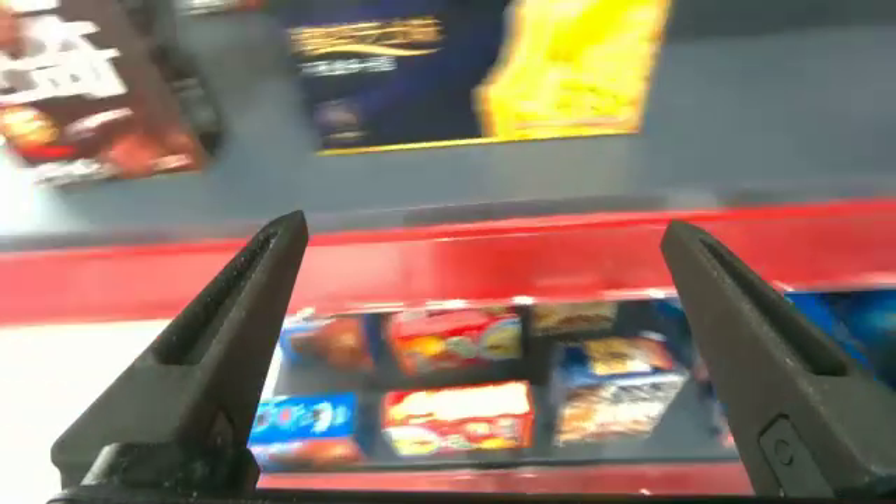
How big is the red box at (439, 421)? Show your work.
Actual size: about 14.9 cm
Endpoints: (384, 426), (533, 413)
Size in pixels = sqrt((533 - 384)^2 + (426 - 413)^2) = 150 px
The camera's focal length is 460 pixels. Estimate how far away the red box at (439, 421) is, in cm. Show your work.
Distance from the camera = focal length * actual size / size in pixels = 460 * 14.9 / 150 = 45.7 cm
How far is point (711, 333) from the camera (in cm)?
10.1
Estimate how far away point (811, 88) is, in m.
0.250
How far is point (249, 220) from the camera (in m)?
0.226
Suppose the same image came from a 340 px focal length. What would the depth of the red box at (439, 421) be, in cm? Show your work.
Distance from the camera = focal length * actual size / size in pixels = 340 * 14.9 / 150 = 33.8 cm
